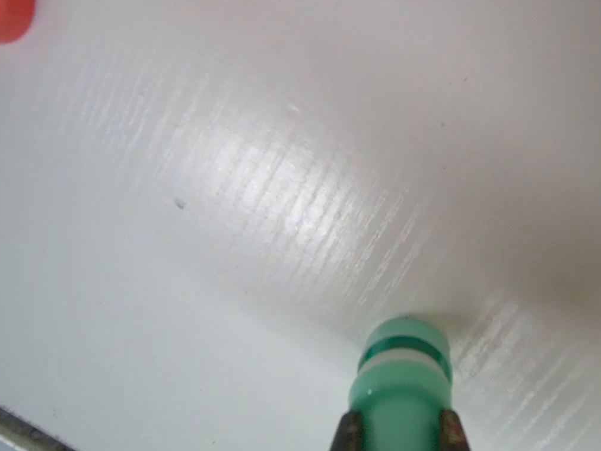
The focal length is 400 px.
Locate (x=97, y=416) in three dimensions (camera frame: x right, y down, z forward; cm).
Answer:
(-6.3, 5.8, 15.3)

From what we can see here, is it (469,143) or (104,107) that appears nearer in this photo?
(469,143)

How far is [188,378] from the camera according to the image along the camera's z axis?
13.8cm

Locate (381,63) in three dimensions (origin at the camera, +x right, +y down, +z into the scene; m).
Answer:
(0.020, -0.036, 0.093)

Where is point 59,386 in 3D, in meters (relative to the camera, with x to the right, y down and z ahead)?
(-0.074, 0.048, 0.153)

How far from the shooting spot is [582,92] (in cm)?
8.1

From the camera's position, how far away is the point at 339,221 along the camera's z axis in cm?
10.8

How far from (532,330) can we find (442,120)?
6.1 centimetres

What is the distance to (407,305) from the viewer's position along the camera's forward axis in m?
0.11

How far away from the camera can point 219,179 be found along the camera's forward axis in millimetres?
114

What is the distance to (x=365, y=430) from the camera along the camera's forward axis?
84mm

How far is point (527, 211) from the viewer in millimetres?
92

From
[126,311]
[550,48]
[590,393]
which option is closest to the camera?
[550,48]

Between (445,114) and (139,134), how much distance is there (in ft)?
0.26

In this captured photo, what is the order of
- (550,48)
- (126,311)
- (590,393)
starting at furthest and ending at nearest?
(126,311), (590,393), (550,48)

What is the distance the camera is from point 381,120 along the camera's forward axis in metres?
0.10

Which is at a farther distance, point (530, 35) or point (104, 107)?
point (104, 107)

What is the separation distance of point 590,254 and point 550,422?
0.05 meters

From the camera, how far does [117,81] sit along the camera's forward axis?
0.371 ft

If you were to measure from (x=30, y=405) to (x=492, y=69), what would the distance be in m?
0.17

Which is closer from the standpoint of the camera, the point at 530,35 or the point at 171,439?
the point at 530,35

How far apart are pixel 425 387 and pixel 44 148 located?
114 millimetres
